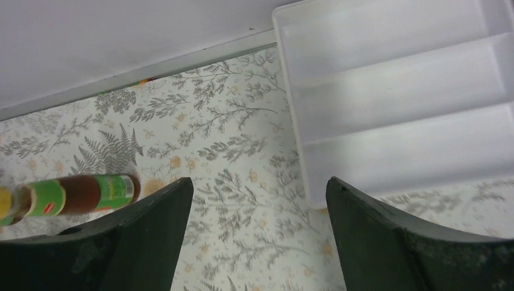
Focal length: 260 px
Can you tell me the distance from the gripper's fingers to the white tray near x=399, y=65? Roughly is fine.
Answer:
30 centimeters
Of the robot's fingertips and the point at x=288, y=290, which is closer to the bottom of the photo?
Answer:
the point at x=288, y=290
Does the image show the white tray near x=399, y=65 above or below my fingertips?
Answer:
above
